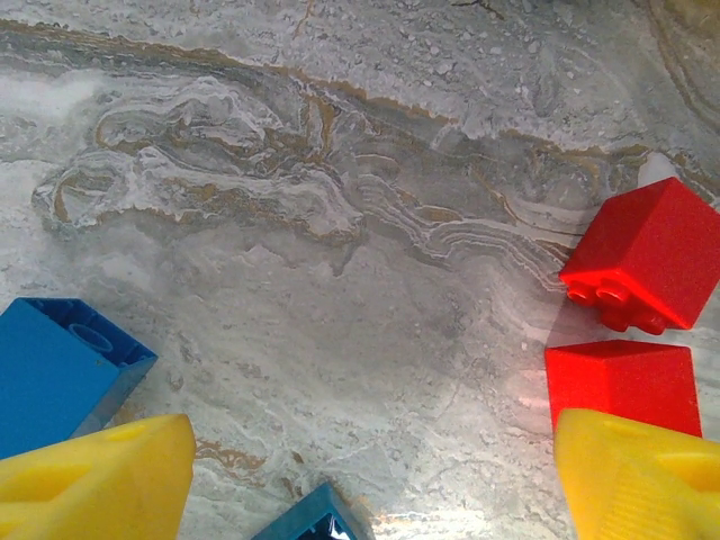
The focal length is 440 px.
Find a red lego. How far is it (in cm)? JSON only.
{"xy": [644, 263], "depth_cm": 13.6}
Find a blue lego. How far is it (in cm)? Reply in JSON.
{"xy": [71, 366], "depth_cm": 10.9}
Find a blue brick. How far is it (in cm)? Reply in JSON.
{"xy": [321, 516], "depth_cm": 12.4}
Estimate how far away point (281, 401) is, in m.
0.147
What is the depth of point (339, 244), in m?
0.154
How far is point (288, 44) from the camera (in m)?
0.156
